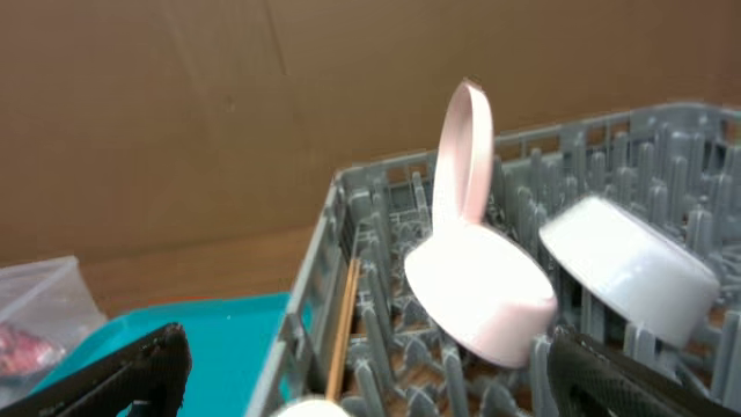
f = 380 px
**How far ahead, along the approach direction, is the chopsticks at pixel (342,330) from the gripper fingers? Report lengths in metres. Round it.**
0.21 metres.

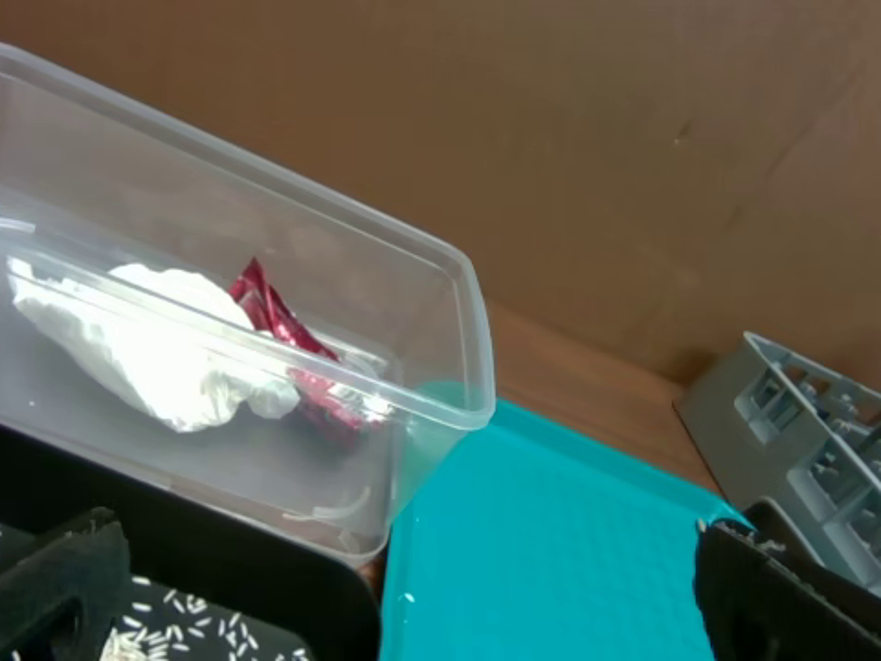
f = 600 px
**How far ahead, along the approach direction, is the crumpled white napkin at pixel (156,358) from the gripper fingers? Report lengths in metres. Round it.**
0.18 metres.

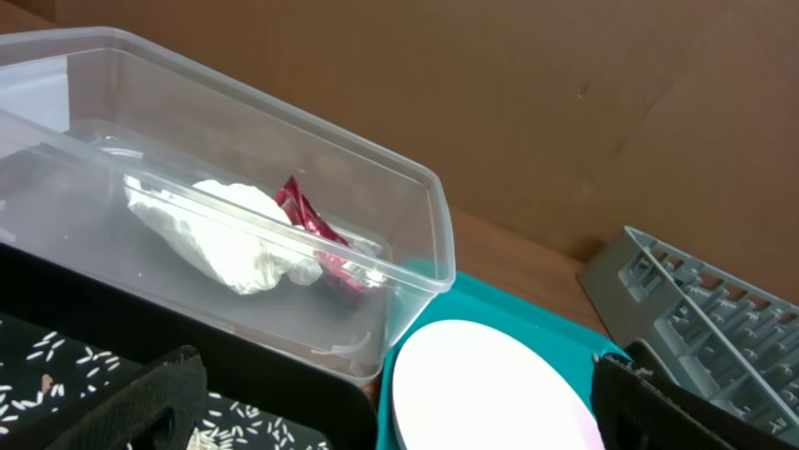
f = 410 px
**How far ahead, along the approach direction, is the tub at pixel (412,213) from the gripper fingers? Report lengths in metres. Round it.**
0.29 metres.

